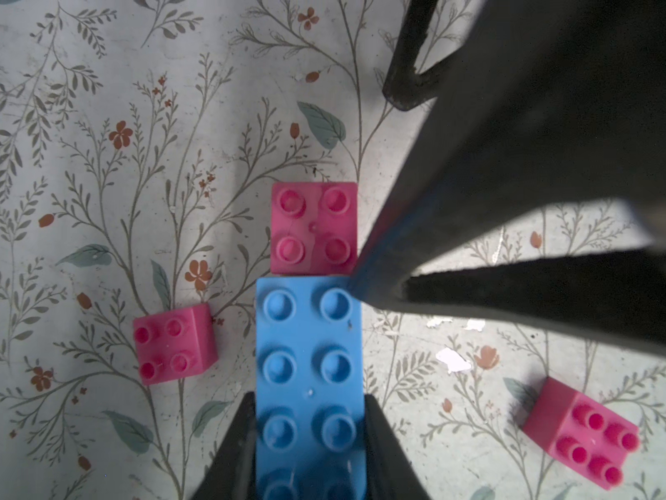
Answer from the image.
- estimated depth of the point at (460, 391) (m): 0.155
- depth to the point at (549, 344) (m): 0.156
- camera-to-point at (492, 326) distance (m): 0.156
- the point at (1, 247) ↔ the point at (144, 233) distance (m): 0.086
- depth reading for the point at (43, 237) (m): 0.158
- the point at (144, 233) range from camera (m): 0.158
